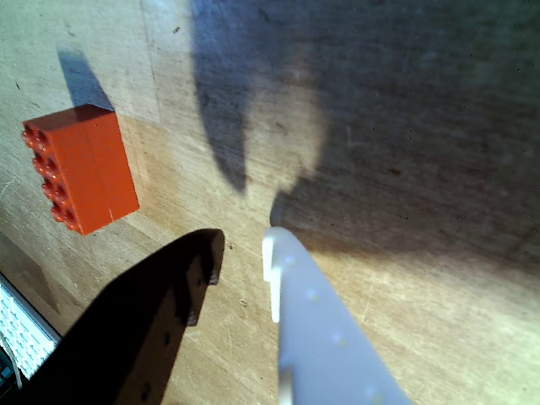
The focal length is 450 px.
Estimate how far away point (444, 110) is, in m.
0.078
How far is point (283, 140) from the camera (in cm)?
10.6
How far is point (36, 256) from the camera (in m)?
0.319
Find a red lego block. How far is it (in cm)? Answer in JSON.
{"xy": [76, 143], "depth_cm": 14.2}
